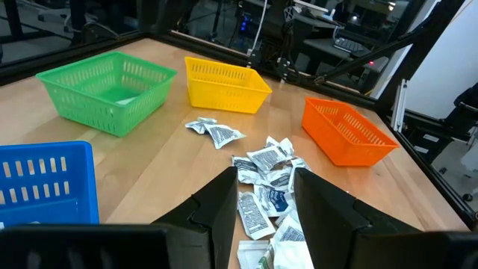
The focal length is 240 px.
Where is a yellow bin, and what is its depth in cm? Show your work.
Pixel: (228, 87)
Edge pixels: (187, 81), (268, 94)
Apparent span = √((268 − 187)² + (94 − 81)²) = 82 px
True span ≈ 14.5 cm
Distance = focal length × true span / apparent span = 240 × 14.5 / 82 = 42.4 cm
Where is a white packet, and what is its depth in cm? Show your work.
Pixel: (256, 223)
Edge pixels: (242, 220), (262, 209)
Apparent span = √((262 − 242)² + (220 − 209)²) = 23 px
True span ≈ 2.5 cm
Distance = focal length × true span / apparent span = 240 × 2.5 / 23 = 26.1 cm
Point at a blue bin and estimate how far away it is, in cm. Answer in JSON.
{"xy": [47, 170], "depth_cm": 19.7}
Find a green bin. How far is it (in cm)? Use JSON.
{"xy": [110, 88], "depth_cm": 39.6}
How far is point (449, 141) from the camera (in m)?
0.713
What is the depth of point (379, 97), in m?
0.703
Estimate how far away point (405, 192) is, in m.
0.397
